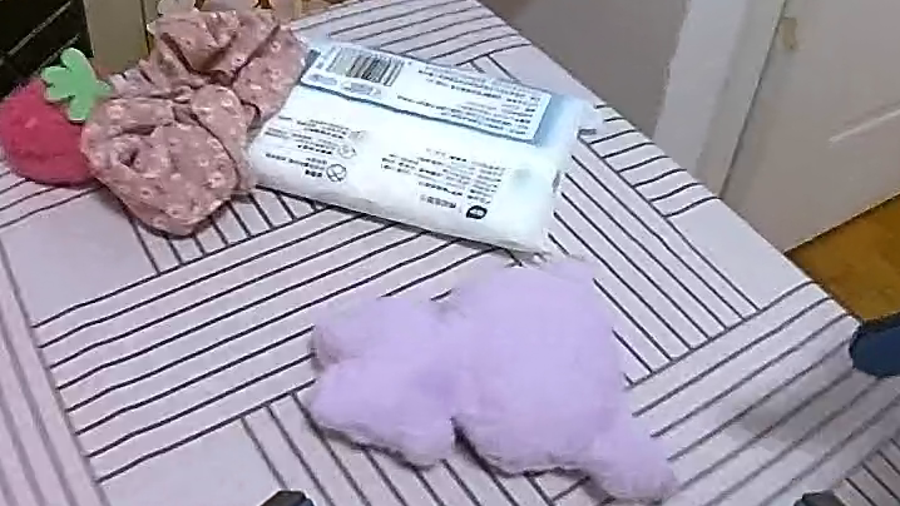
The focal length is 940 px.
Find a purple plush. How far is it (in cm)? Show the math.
Pixel: (514, 367)
Endpoints: (316, 333), (624, 383)
Size in the image = sqrt((624 - 316)**2 + (383 - 333)**2) = 312 px
True size ~ 10.3 cm
Distance from the camera = focal length * true size / size in the image = 940 * 10.3 / 312 = 31.0 cm
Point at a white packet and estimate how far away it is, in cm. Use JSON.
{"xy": [409, 140], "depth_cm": 38.5}
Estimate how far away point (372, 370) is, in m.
0.295
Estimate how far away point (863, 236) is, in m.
1.407
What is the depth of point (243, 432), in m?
0.305
